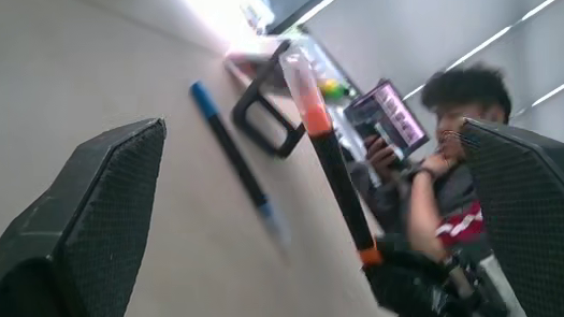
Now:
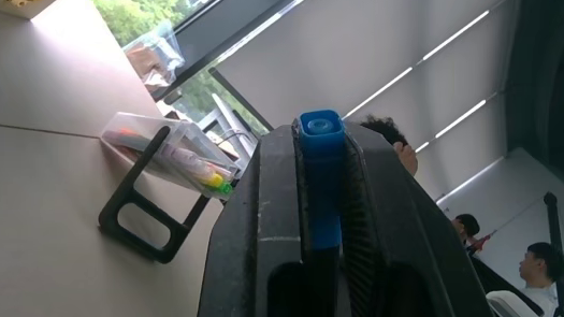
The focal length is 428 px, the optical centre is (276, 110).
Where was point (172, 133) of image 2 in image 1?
[292, 47]
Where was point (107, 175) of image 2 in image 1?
[232, 88]
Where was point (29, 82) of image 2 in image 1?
[171, 6]
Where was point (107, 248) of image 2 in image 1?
[240, 137]
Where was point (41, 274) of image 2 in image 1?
[200, 138]
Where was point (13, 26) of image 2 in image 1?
out of view
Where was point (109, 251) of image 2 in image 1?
[240, 140]
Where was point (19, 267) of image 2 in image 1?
[187, 128]
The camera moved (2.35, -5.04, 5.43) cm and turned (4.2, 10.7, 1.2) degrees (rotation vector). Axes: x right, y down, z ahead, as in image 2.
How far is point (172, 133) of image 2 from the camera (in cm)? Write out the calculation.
Match in image 1: (292, 47)
Lens distortion: small
Corrected for the turn = (292, 47) rotated by (-4.2, -10.7, -1.2) degrees = (211, 79)
Parallax in y = 79 - 133 = -54 px
Pixels from centre = 79 - 110 = -31 px
Depth = (focal length * move down - pixels from centre * move ahead) / parallax = (428 * (-5.04) - (-31) * 5.43) / (-54) = (-2157.12 - (-168.33)) / (-54) = -1988.79 / (-54) = 36.8 cm
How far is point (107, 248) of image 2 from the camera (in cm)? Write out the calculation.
Match in image 1: (240, 137)
Lens distortion: small
Corrected for the turn = (240, 137) rotated by (-4.2, -10.7, -1.2) degrees = (158, 172)
Parallax in y = 172 - 248 = -76 px
Pixels from centre = 172 - 110 = 62 px
Depth = (focal length * move down - pixels from centre * move ahead) / parallax = (428 * (-5.04) - 62 * 5.43) / (-76) = (-2157.12 - 336.66) / (-76) = -2493.78 / (-76) = 32.8 cm
